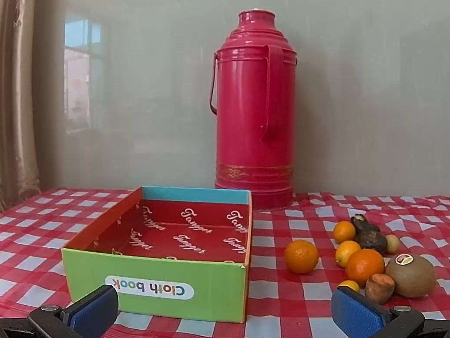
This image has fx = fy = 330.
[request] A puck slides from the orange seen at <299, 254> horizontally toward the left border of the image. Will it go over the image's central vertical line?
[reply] Yes
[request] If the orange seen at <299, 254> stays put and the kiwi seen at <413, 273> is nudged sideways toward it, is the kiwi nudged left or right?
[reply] Left
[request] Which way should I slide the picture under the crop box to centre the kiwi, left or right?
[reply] Left
